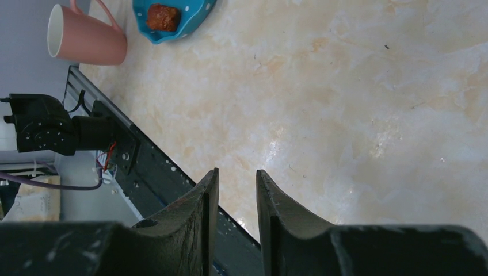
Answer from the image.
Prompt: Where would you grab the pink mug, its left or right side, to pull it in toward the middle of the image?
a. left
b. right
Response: b

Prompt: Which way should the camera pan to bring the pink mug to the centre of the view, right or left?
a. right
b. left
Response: b

